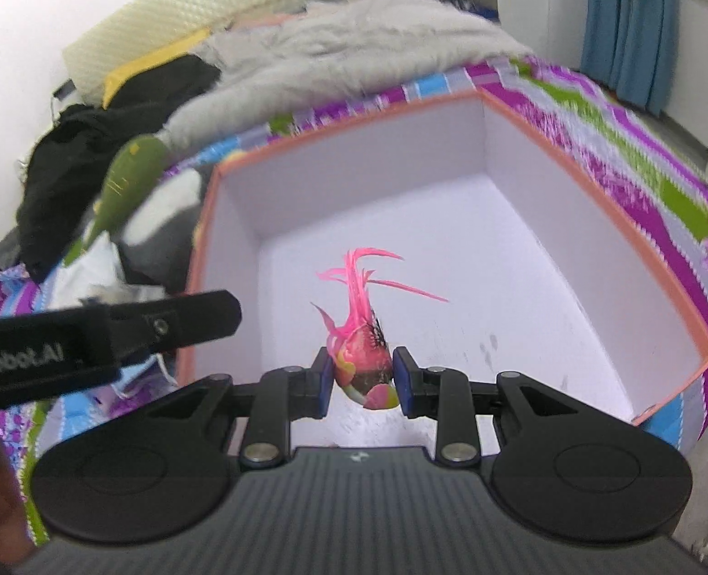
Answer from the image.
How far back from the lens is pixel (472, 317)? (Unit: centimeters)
29.2 cm.
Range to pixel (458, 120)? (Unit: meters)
0.334 m.
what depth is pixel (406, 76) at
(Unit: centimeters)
54.5 cm.
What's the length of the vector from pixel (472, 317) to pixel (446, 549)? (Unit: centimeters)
27.4 cm.
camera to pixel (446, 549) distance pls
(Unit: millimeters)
35 mm.
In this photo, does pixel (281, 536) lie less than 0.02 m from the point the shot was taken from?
No.
